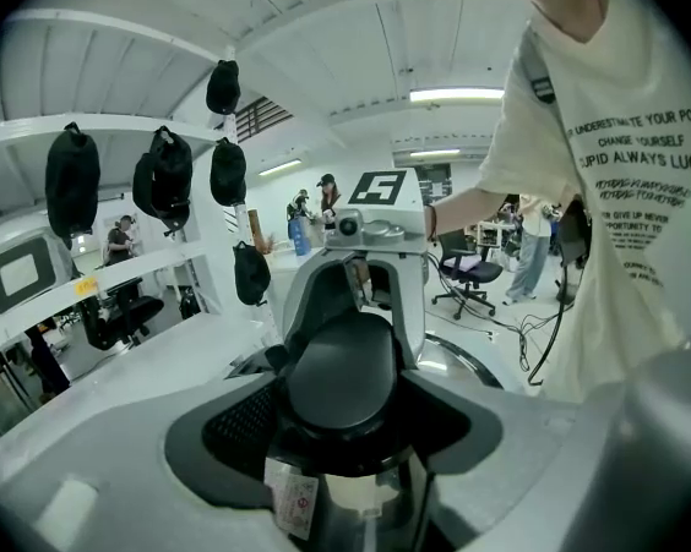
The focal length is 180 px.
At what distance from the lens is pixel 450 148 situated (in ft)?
12.224

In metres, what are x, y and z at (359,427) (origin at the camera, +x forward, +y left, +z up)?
(0.070, -0.007, -0.070)

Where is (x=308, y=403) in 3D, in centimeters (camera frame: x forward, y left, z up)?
(8.1, 1.9, -6.4)

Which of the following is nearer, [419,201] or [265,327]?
[419,201]

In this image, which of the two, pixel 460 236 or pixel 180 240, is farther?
pixel 460 236

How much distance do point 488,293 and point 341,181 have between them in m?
3.732

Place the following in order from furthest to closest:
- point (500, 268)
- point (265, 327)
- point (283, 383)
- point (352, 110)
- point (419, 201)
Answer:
1. point (352, 110)
2. point (500, 268)
3. point (265, 327)
4. point (419, 201)
5. point (283, 383)

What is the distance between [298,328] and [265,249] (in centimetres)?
141.0

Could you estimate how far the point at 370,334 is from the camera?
0.106 meters

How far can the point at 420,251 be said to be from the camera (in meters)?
0.151

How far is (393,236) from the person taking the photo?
0.525ft

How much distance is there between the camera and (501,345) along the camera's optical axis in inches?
46.07

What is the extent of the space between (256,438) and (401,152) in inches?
227.82

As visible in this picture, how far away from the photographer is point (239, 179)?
0.591 meters

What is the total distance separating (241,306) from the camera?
113.1cm

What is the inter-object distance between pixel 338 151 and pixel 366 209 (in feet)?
15.518

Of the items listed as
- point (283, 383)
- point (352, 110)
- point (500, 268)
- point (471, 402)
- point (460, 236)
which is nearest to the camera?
point (471, 402)

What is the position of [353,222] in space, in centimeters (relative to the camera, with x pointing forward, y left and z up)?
(16.6, -0.7, 4.9)

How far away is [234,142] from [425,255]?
88.2 centimetres

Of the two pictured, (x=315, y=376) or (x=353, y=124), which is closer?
(x=315, y=376)

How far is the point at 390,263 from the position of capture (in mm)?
152

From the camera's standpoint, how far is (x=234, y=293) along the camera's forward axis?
1.085 m

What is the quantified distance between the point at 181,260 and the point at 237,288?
242 millimetres
